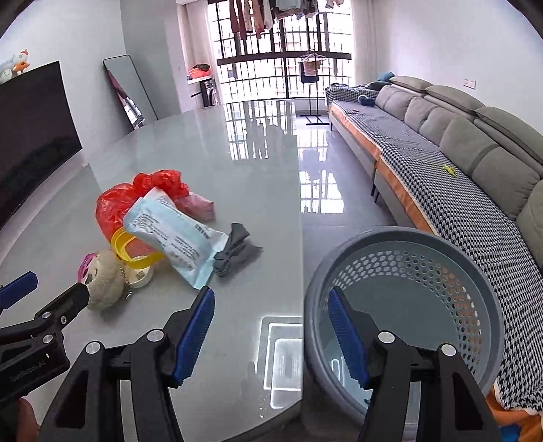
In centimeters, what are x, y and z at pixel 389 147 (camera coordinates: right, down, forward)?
(68.8, -44.4, 115.2)

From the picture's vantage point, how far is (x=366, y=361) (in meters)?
0.061

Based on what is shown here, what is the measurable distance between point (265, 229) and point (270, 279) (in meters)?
0.073

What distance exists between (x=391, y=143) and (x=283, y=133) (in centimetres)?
101.8

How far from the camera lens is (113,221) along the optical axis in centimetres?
22.7

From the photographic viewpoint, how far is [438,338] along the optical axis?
0.251m

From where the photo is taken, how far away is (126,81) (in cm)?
164.8

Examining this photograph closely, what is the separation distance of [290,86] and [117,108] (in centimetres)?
279.9

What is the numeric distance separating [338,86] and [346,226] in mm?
2042

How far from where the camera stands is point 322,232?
1.352m

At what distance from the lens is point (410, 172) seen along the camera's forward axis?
92.4cm

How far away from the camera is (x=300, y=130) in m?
2.908

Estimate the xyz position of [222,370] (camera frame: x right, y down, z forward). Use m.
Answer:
(-0.039, 0.116, 0.145)

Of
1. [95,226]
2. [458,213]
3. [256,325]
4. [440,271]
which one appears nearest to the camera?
[256,325]

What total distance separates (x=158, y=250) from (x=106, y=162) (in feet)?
2.185

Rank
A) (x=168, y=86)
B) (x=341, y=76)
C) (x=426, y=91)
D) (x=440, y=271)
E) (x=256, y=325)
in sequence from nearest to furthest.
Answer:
(x=256, y=325) < (x=440, y=271) < (x=426, y=91) < (x=168, y=86) < (x=341, y=76)

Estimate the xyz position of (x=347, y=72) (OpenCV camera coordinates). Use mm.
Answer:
(1298, -2618, 3164)

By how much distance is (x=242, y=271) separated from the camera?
0.222 m

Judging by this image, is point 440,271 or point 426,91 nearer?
point 440,271

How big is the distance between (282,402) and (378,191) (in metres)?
1.588

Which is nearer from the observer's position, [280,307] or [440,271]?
[280,307]

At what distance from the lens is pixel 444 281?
257 mm

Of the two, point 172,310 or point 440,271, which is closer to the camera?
point 172,310
